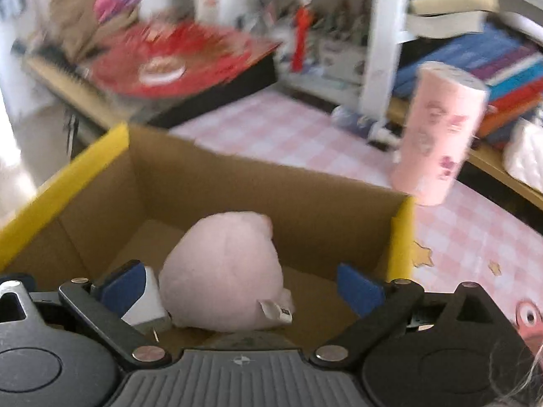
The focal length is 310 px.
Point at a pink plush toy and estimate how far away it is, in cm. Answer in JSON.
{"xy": [221, 278], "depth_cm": 16.7}
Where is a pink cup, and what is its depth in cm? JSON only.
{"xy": [449, 103], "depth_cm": 25.8}
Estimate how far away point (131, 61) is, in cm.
54.9
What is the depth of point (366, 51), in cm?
55.1
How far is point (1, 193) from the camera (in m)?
1.461
